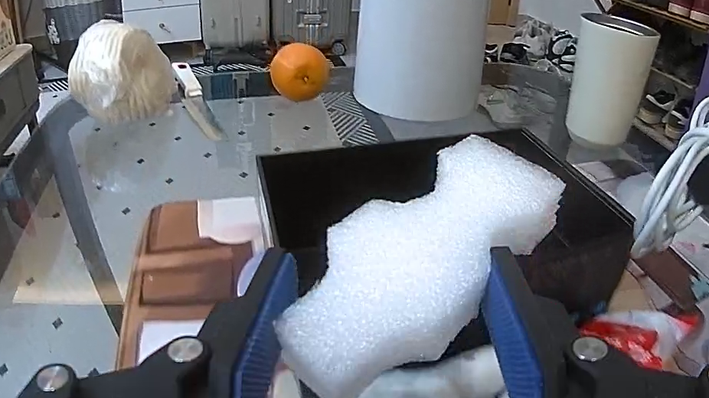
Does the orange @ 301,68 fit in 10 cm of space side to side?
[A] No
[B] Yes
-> [B]
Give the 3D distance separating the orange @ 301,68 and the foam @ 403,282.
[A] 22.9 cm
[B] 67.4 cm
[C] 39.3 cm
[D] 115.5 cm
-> [C]
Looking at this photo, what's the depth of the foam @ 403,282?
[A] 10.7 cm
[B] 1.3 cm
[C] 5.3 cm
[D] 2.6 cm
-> [A]
